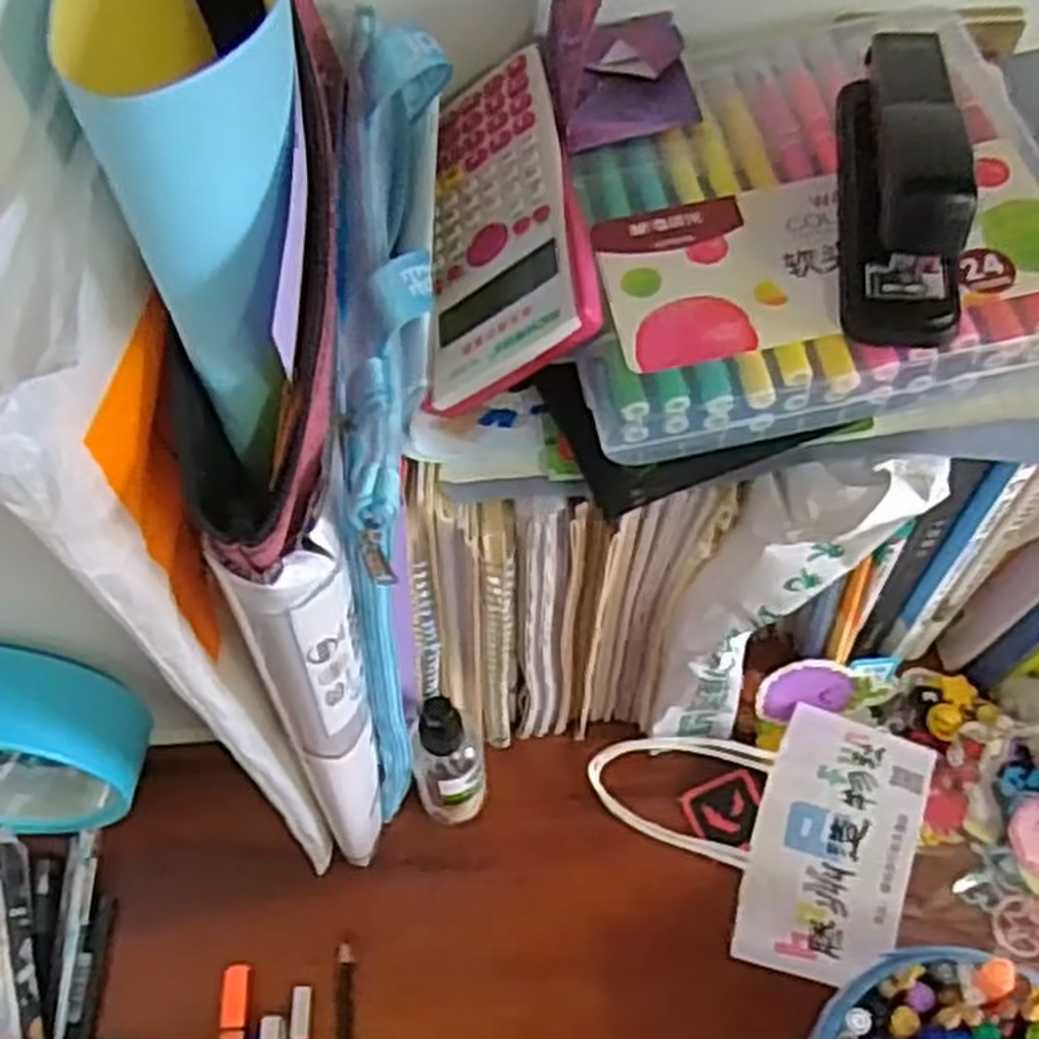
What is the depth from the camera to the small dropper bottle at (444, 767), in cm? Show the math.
Opposite edges: (441, 695), (453, 825)
True size across the view: about 6.8 cm
Apparent size = sqrt((453 - 441)^2 + (825 - 695)^2) = 131 px
Focal length: about 1010 px
Distance = focal length * true size / apparent size = 1010 * 6.8 / 131 = 52.4 cm
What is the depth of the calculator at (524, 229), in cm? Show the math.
Opposite edges: (527, 45), (513, 386)
True size across the view: about 13.6 cm
Apparent size = sqrt((527 - 513)^2 + (386 - 45)^2) = 341 px
Distance = focal length * true size / apparent size = 1010 * 13.6 / 341 = 40.3 cm
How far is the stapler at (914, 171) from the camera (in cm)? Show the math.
Opposite edges: (905, 32), (909, 349)
True size across the view: about 11.1 cm
Apparent size = sqrt((909 - 905)^2 + (349 - 32)^2) = 317 px
Distance = focal length * true size / apparent size = 1010 * 11.1 / 317 = 35.4 cm
